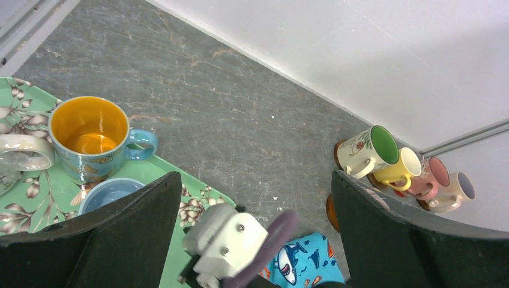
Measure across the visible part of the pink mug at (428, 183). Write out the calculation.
True size ≈ 12.0 cm
Edges: (418, 198), (442, 163)
Size in the image = sqrt((442 - 418)^2 + (198 - 163)^2) = 42 px
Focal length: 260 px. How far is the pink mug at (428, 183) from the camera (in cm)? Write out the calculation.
Depth = focal length * true size / size in the image = 260 * 12.0 / 42 = 74.3 cm
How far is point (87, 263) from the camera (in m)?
0.07
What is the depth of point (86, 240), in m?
0.07
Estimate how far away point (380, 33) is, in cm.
60.7
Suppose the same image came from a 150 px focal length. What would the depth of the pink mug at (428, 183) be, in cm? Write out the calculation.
Depth = focal length * true size / size in the image = 150 * 12.0 / 42 = 42.9 cm
